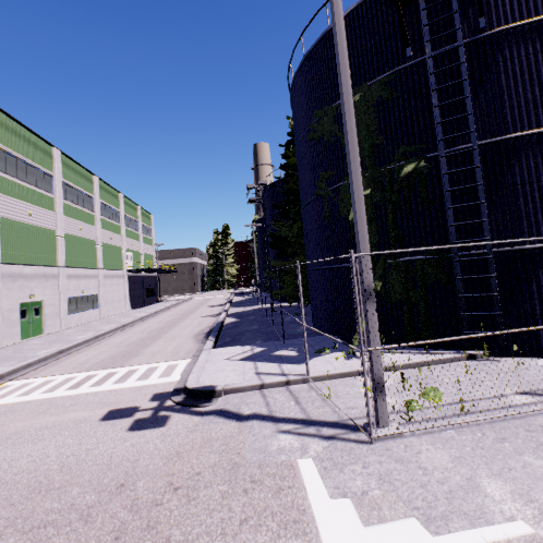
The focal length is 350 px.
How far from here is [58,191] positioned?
29.6 meters

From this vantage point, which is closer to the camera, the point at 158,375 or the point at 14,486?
the point at 14,486

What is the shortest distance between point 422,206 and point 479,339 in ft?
13.8

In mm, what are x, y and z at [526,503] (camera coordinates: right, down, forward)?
(3006, 2706, 4175)

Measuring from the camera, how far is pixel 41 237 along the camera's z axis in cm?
2726

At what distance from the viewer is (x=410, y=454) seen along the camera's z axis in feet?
17.7

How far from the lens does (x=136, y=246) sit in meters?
51.7

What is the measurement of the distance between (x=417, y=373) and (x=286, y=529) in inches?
232

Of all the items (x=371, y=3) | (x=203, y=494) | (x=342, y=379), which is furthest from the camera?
(x=371, y=3)

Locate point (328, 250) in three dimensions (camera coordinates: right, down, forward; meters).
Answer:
(2.39, -0.92, 14.23)

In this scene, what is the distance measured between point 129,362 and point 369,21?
619 inches

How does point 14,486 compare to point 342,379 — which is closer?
point 14,486

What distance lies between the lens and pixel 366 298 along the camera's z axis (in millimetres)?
6113

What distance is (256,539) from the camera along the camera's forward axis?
4286mm

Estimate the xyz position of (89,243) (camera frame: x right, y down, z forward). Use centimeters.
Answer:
(-1799, -294, 3575)

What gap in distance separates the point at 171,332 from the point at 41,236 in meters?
13.7

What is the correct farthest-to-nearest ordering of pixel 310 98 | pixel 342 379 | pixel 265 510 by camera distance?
pixel 310 98
pixel 342 379
pixel 265 510

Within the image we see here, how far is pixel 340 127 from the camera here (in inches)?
503

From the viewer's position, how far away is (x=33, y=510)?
542 centimetres

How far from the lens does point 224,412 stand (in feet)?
26.4

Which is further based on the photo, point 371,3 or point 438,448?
point 371,3

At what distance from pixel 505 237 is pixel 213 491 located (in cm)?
931

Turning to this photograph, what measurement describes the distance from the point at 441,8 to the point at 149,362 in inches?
627
